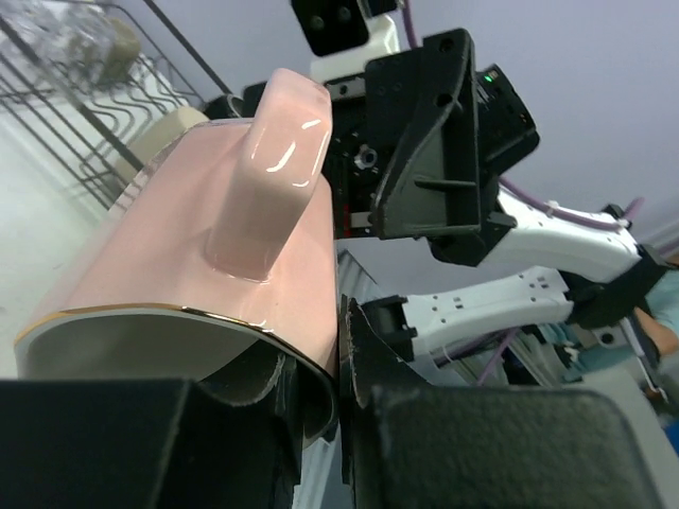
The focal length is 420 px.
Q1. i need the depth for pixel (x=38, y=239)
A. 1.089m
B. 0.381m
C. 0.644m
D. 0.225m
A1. B.

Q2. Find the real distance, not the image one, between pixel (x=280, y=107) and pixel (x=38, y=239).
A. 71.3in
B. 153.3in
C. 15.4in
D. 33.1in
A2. C.

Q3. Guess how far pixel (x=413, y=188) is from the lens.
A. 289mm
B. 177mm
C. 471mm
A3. B.

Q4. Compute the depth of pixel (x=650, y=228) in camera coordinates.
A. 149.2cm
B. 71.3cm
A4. B.

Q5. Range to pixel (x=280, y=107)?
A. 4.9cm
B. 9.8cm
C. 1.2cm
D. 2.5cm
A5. B.

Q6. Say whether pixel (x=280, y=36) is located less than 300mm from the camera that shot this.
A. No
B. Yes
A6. A.

